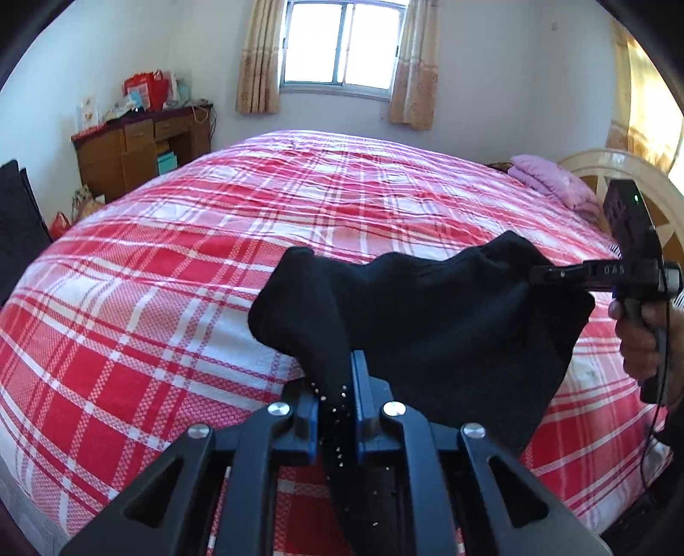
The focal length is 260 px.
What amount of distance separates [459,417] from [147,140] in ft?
6.38

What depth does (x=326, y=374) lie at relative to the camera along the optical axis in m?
0.10

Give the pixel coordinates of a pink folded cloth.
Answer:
(551, 180)

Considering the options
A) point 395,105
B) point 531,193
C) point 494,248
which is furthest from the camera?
point 395,105

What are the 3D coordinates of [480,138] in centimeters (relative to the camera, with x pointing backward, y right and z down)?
(-177.7, 131.2, -137.1)

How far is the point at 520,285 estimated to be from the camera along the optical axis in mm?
201

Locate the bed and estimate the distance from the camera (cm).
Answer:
(213, 256), 22.1 cm

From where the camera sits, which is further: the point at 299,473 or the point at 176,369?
the point at 176,369

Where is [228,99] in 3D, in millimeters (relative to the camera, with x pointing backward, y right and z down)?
(-1739, -947, -1729)

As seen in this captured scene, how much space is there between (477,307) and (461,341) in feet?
0.12

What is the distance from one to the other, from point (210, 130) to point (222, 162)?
204.5 cm

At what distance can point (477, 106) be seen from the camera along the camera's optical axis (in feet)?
5.25

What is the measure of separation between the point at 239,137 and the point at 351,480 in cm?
255.9

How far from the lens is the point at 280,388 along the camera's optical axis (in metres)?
0.14

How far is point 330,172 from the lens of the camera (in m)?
0.51

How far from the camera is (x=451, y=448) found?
62 mm

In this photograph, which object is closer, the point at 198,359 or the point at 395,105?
the point at 198,359

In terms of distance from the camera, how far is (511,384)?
0.461 feet

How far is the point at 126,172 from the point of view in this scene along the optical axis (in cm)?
108.5
